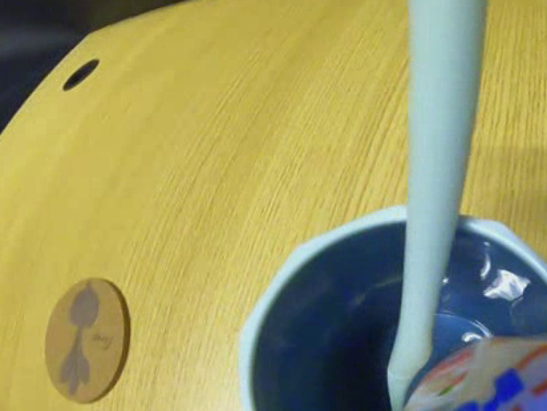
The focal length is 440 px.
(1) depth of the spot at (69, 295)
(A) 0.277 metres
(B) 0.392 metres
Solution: (A)
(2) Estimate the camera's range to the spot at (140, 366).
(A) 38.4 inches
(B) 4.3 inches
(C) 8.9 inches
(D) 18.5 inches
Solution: (C)
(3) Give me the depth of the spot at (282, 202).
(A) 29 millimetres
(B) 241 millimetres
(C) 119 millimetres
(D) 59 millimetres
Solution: (B)
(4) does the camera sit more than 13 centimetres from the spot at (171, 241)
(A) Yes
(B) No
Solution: (A)
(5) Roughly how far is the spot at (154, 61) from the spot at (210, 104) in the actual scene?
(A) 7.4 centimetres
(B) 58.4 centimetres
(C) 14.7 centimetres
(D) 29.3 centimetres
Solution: (C)
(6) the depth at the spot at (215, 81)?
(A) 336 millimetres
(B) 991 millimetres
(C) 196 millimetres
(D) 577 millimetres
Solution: (A)
